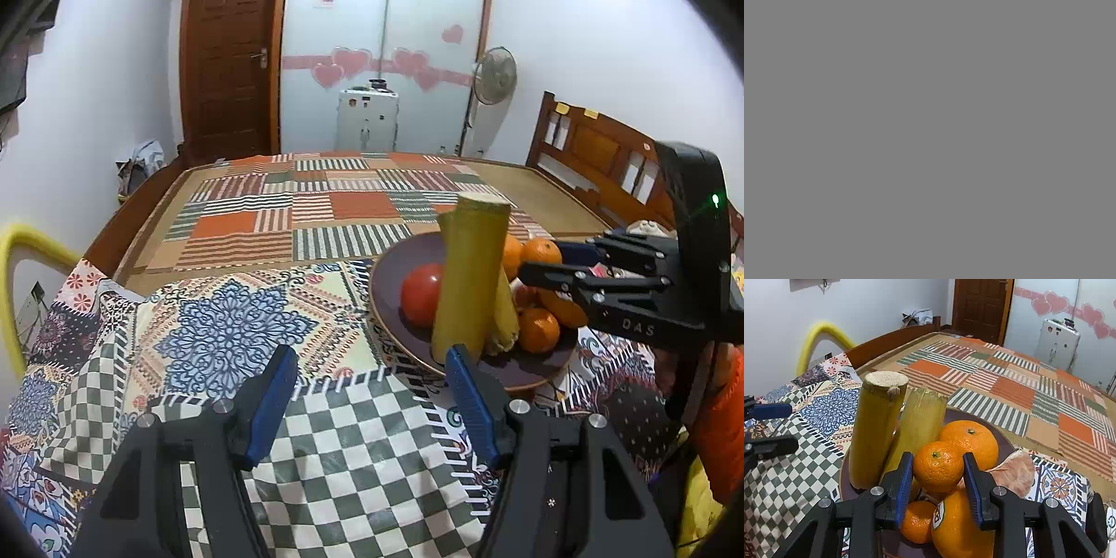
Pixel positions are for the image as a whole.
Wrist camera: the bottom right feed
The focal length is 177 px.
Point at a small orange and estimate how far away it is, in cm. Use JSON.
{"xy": [938, 467], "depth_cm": 9.9}
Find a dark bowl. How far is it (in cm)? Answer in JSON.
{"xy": [1004, 443], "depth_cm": 20.4}
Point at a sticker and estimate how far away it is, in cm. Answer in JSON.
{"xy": [939, 514], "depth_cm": 9.8}
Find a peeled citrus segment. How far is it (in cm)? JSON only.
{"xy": [1015, 474], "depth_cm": 14.1}
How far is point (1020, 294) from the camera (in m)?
1.386
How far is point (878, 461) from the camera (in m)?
0.138
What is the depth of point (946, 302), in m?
2.360
